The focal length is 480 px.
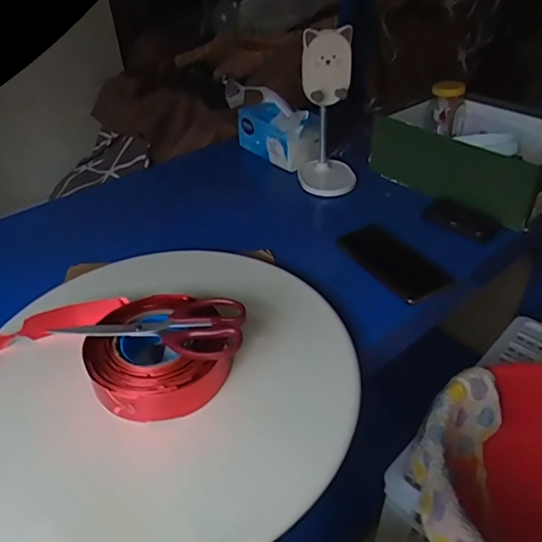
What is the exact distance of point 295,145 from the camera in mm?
912

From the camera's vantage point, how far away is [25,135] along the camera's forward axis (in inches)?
56.55

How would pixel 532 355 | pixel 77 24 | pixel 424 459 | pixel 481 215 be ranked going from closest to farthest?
pixel 424 459 < pixel 481 215 < pixel 532 355 < pixel 77 24

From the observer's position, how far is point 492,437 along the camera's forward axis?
698mm

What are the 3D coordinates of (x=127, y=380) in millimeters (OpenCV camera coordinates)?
(-134, 102, 452)

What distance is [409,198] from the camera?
79.7 centimetres

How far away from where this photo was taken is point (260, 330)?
556 mm

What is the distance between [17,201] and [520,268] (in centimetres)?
147.9

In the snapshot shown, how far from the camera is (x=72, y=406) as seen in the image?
47.0 cm

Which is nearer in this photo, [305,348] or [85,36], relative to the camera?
[305,348]

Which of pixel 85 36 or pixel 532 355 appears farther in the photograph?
pixel 85 36

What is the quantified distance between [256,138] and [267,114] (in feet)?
0.176

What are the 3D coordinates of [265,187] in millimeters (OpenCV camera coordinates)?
(-11, -172, 996)

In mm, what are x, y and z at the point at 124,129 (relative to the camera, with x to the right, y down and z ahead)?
(-443, -428, 1456)

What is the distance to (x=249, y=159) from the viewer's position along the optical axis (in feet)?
3.322

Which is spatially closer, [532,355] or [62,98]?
[532,355]

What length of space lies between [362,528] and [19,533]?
0.578 meters

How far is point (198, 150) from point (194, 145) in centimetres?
2.7

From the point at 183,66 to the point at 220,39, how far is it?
6.48 inches

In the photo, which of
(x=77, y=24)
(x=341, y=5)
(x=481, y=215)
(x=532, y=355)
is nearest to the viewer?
(x=481, y=215)

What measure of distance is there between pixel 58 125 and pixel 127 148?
273mm

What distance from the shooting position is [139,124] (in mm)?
1310

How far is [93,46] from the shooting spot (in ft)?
4.811
